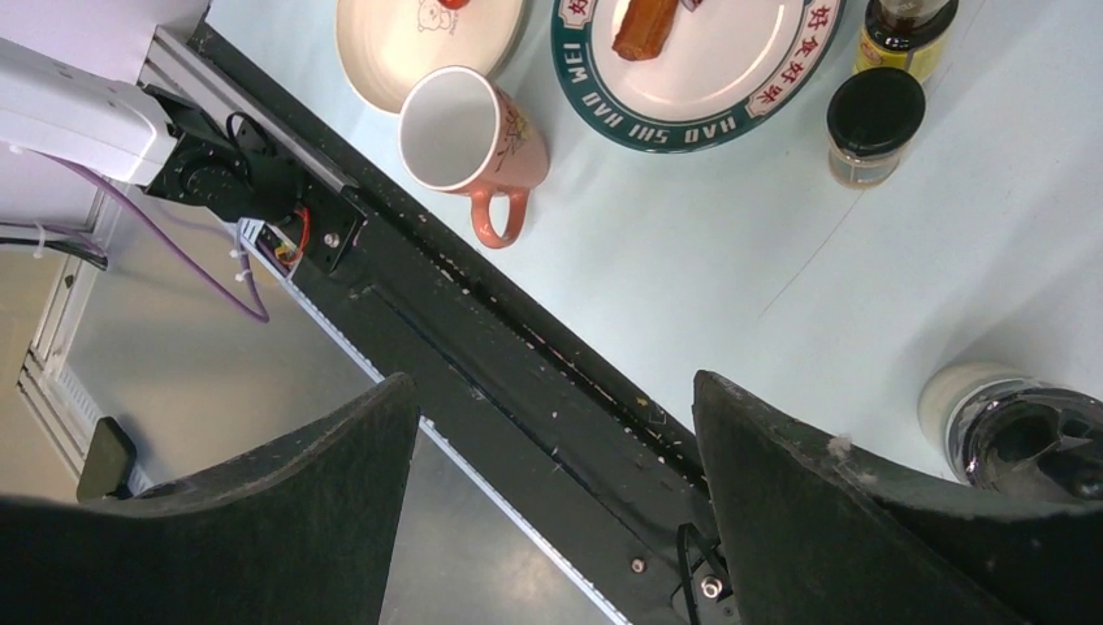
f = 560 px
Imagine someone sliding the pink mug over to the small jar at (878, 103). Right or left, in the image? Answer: right
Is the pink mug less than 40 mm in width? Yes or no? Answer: No
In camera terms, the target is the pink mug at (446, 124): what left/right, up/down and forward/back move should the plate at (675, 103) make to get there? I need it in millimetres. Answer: left by 163, down by 15, back by 1
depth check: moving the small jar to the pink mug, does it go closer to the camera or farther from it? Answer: farther
